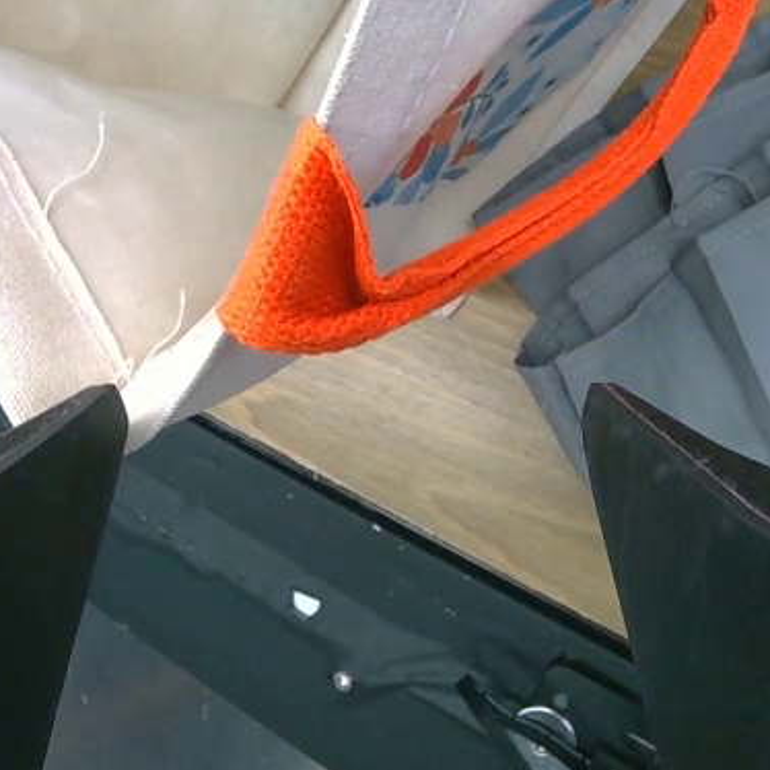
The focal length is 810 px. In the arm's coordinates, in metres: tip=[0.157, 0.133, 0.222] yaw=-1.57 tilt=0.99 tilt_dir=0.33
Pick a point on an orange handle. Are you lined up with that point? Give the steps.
Orange handle: at (309, 293)
Spot straight below the gripper: (559, 367)
Gap right in the image: about 0.005 m, after correcting for the viewing angle (in raw pixels, the point is left of the landing spot)
Gap up in the image: about 0.020 m
Image right, in the arm's axes = (cos(yaw), sin(yaw)) = (cos(-1.57), sin(-1.57)) = (0.001, -1.000)
Image up, in the arm's axes = (-sin(yaw), cos(yaw)) = (1.000, 0.001)
Move = gap right * image right + gap up * image up = 0.005 * (0.001, -1.000) + 0.020 * (1.000, 0.001) = (0.020, -0.005) m
Target = tip + move = (0.157, 0.133) + (0.020, -0.005) = (0.177, 0.128) m
Distance to move = sqrt(0.020^2 + (-0.005)^2) = 0.021 m
Lined up (within 0.02 m)? 0.021 >= 0.02, so no
